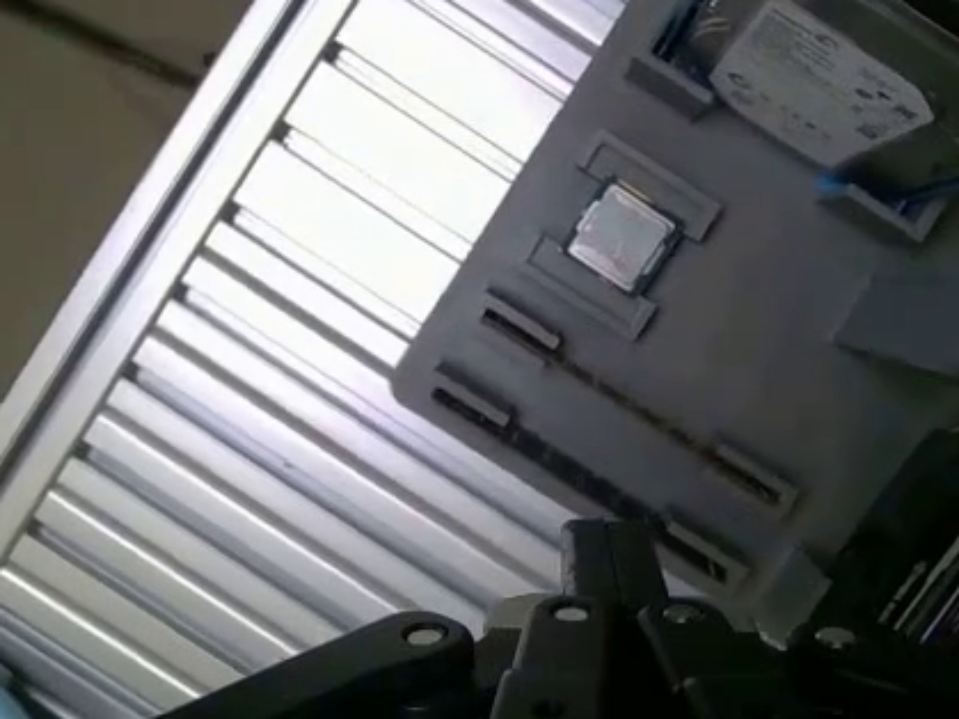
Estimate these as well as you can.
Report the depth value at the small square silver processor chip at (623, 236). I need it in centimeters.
about 35.3 centimeters
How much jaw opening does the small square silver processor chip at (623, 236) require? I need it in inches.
about 1.3 inches
